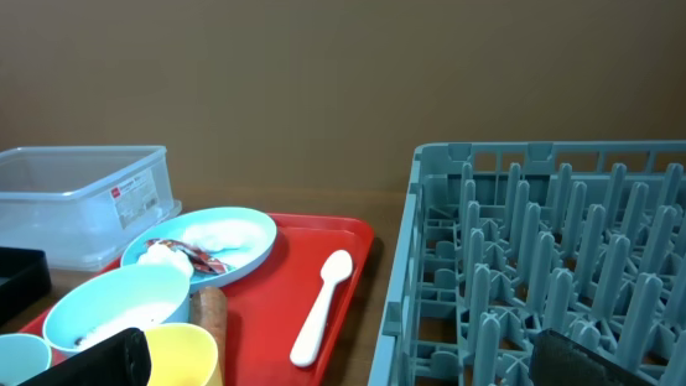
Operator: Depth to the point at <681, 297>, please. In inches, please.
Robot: 12
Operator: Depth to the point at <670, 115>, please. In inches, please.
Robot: 20
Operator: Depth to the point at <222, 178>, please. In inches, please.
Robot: 29
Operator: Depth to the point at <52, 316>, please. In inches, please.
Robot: 13
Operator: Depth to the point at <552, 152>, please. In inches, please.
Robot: 19
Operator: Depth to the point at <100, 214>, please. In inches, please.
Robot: 19
